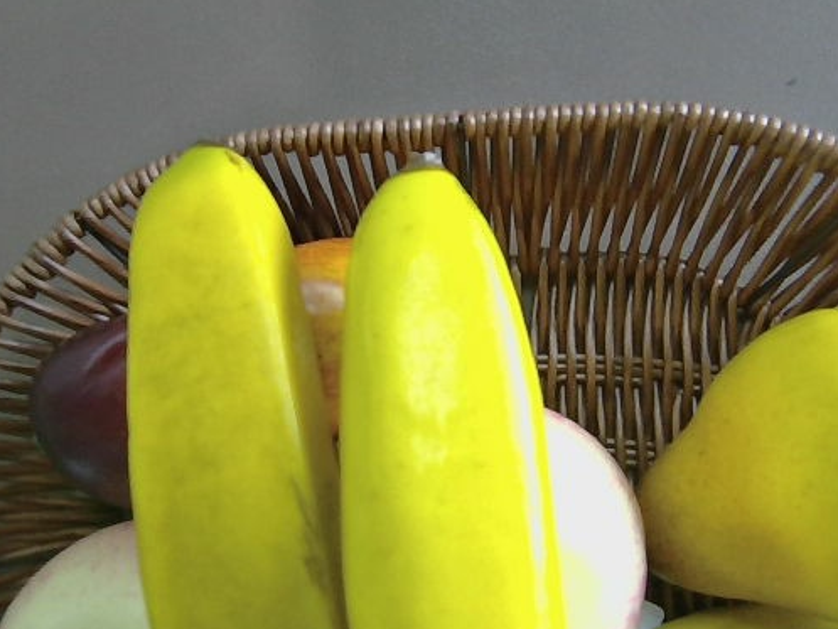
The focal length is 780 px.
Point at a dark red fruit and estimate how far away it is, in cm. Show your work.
Position in the image: (78, 393)
Opposite edges: (77, 334), (81, 487)
Apparent span = √((81 - 77)² + (487 - 334)²) = 153 px
Actual span ≈ 4.0 cm
Distance from the camera = focal length × actual span / apparent span = 780 × 4.0 / 153 = 20.4 cm
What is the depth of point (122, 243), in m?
0.219
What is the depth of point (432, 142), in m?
0.204
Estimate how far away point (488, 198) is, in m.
0.218
